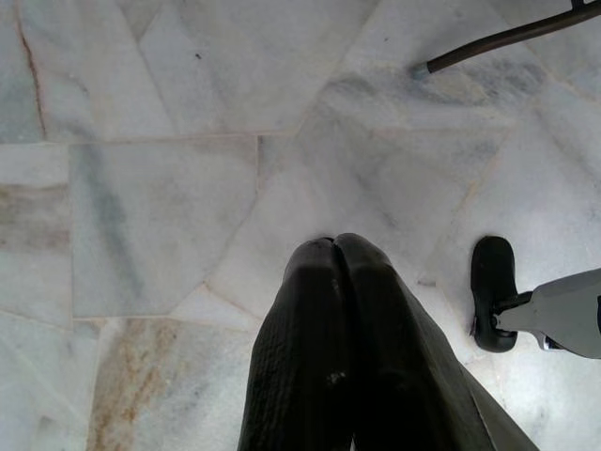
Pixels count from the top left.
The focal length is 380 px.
Input: Along the viewing direction, how far away is the floor tiles at 170,187?
1. 53.8 in
2. 27.3 in
Output: 2. 27.3 in
Input: Along the viewing direction, how far away is pixel 545,68?
1. 38.2 in
2. 77.6 in
3. 54.4 in
4. 26.8 in
Output: 4. 26.8 in
Input: Along the viewing direction, how far away is pixel 82,22?
1. 40.5 in
2. 27.9 in
Output: 2. 27.9 in
Input: Along the viewing direction, how far away is pixel 572,216?
1. 52.3 in
2. 26.4 in
Output: 2. 26.4 in
